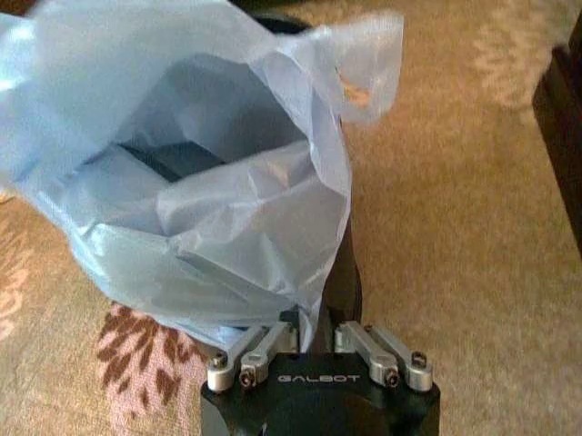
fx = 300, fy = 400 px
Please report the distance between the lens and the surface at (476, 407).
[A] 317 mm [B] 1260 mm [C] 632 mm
A
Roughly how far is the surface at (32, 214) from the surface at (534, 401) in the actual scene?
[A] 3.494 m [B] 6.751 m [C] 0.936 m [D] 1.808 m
C
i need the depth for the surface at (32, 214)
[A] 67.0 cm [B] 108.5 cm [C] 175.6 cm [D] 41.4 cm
A
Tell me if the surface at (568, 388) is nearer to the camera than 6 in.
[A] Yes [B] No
B
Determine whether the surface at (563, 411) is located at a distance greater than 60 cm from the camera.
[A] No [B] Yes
A
